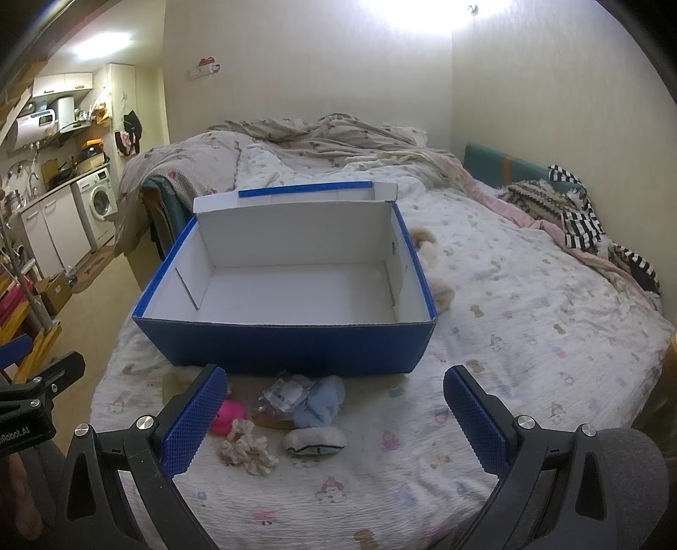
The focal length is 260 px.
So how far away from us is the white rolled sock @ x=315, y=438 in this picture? roughly 224 millimetres
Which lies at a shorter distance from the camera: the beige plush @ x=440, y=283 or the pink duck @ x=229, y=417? the pink duck
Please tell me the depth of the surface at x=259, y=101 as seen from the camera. roughly 1313 millimetres
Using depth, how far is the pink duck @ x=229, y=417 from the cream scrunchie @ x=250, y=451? roughly 44 millimetres
